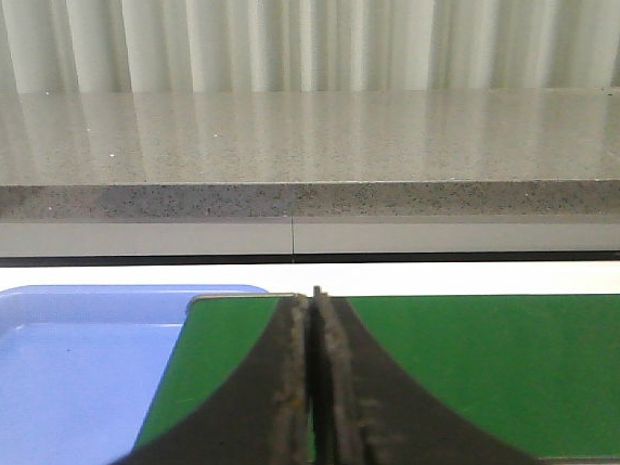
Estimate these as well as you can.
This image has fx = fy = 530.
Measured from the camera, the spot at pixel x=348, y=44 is 1032 mm away.
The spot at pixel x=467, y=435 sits 67 mm from the camera.
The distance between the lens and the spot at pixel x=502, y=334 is 353 mm.
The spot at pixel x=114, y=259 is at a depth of 606 mm.
